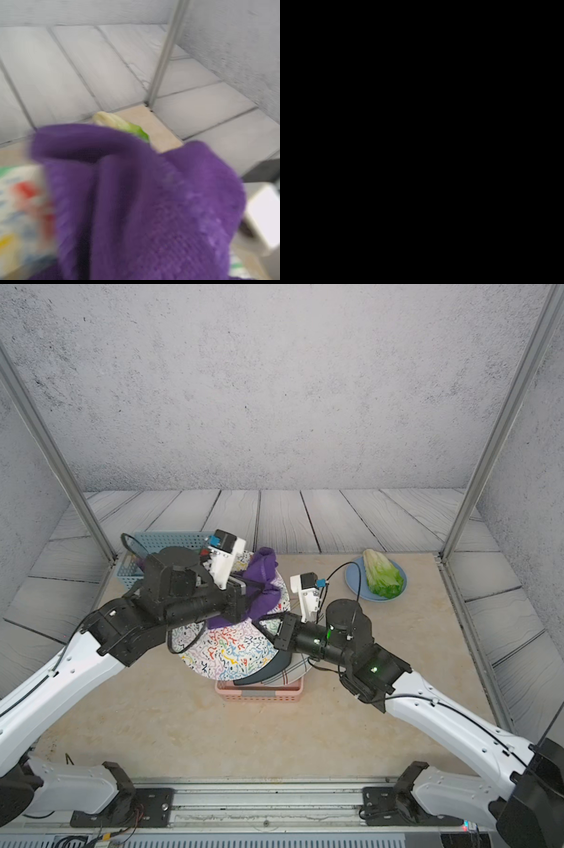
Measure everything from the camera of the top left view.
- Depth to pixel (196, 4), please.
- Roughly 672 millimeters.
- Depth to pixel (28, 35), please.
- Roughly 501 millimeters.
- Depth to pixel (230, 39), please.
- Roughly 636 millimeters.
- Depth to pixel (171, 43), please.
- Roughly 732 millimeters.
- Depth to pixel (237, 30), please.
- Roughly 615 millimeters.
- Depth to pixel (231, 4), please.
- Roughly 606 millimeters.
